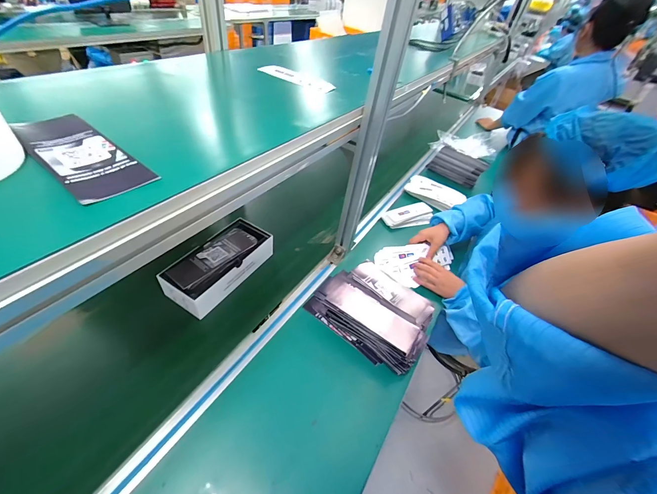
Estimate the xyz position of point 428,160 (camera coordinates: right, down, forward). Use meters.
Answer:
(0.455, -0.394, 1.299)

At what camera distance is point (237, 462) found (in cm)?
49.9

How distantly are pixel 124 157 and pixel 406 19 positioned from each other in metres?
0.464

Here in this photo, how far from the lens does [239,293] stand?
707 millimetres

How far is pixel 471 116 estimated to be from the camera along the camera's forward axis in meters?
1.876

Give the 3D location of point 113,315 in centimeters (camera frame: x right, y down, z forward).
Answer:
(-49.0, 15.7, 65.5)

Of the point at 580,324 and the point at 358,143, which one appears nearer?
the point at 580,324

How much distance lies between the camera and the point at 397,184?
118.2 centimetres

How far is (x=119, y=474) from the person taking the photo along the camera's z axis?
0.466m

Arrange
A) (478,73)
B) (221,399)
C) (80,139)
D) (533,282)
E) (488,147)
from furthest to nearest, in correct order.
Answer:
(478,73), (488,147), (221,399), (80,139), (533,282)

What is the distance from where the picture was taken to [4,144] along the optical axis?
0.297m

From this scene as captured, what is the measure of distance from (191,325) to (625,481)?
702mm

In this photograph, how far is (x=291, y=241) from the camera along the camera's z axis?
906mm

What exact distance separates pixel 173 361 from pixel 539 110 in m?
1.747

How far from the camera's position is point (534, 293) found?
17.4cm

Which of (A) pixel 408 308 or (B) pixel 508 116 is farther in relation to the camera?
(B) pixel 508 116

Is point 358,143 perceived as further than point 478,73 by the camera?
No

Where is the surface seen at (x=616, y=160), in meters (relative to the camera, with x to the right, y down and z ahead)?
(0.459, -0.137, 0.454)

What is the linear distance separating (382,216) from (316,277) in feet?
1.226

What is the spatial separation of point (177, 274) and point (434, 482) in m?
1.197

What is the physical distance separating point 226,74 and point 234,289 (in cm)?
55.8

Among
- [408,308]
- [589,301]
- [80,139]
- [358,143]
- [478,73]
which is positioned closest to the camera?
[589,301]

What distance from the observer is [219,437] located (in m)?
0.512
